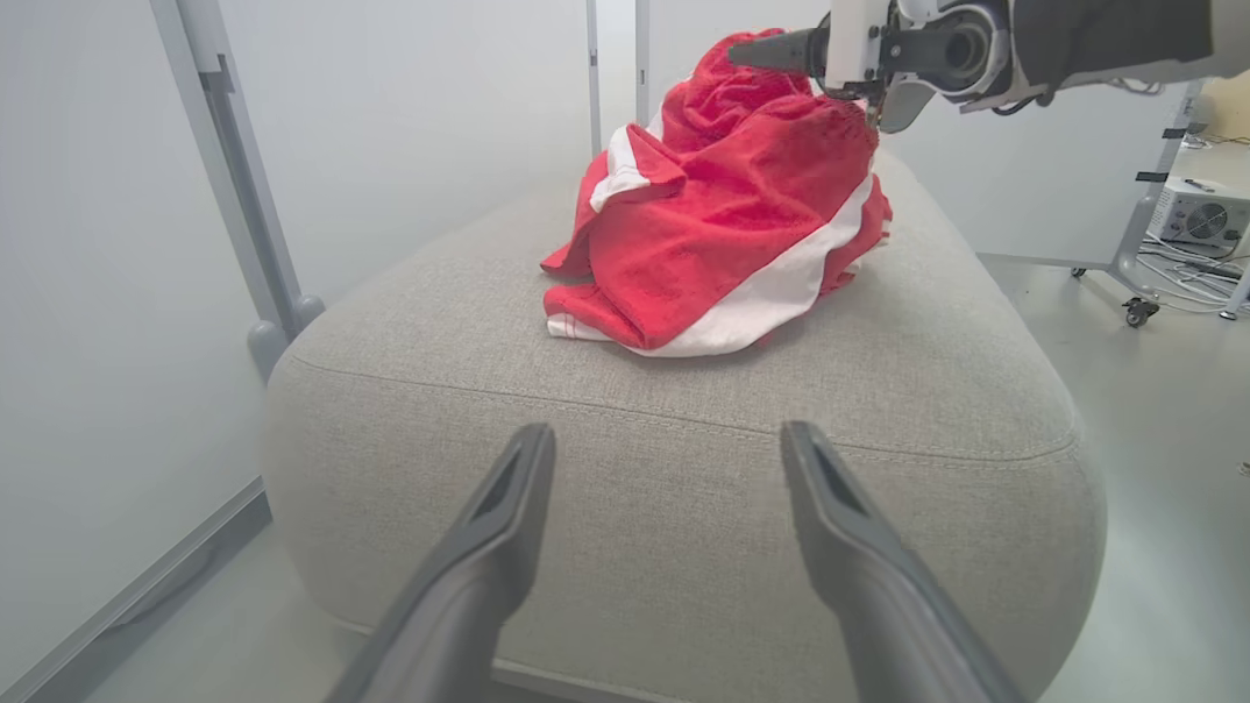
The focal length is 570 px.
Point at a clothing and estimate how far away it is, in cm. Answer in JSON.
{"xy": [723, 221], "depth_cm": 33.3}
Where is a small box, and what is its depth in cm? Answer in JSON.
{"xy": [1200, 211], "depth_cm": 185.9}
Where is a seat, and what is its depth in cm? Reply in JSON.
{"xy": [957, 373], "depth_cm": 33.0}
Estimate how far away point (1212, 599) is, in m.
0.630
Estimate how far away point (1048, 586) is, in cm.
30.2
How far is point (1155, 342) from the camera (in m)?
1.219
